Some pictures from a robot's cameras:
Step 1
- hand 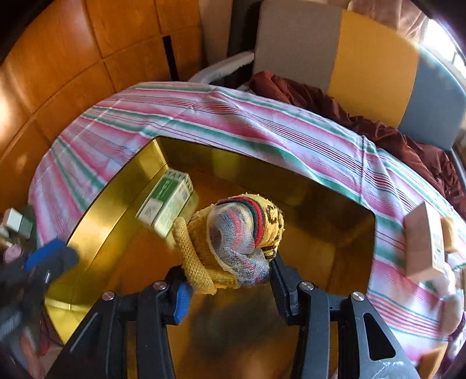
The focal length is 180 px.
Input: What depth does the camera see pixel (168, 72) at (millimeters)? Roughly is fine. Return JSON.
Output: {"result_mm": 792}
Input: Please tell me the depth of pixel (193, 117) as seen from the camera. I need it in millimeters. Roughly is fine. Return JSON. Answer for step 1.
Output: {"result_mm": 307}
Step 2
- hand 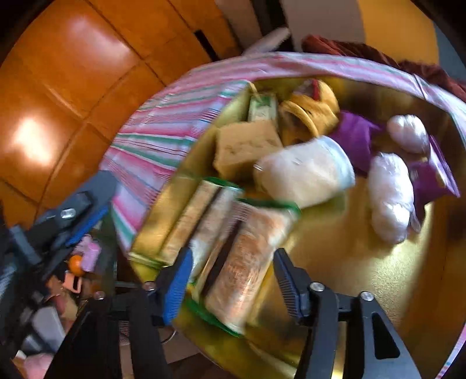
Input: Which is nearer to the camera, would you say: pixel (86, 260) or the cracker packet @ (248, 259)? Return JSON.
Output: {"result": "cracker packet @ (248, 259)"}
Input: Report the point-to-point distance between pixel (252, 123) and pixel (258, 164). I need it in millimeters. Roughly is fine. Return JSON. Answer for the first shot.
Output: {"result_mm": 123}
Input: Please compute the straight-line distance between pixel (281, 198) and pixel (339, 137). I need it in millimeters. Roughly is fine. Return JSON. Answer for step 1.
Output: {"result_mm": 183}
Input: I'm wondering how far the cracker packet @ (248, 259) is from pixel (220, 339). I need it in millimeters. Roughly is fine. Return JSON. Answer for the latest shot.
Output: {"result_mm": 66}
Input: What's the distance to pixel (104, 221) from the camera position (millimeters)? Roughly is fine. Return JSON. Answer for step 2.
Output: {"result_mm": 329}
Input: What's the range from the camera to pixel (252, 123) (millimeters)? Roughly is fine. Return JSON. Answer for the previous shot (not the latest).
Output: {"result_mm": 260}
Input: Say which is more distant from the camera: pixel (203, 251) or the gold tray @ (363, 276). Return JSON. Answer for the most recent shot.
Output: {"result": "pixel (203, 251)"}
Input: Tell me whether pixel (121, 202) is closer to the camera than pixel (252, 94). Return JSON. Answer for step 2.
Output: {"result": false}
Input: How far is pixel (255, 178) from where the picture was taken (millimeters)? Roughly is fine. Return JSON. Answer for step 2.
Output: {"result_mm": 149}
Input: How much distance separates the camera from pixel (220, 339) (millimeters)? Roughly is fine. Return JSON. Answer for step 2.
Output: {"result_mm": 104}
